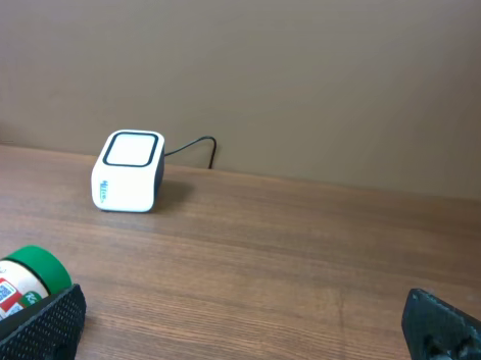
(1) hmm, the green lid at pixel <33, 256>... left of my hand or right?
Solution: left
(2) How much distance separates the camera from the green lid at pixel <33, 256>? Round it.
Solution: 29 cm
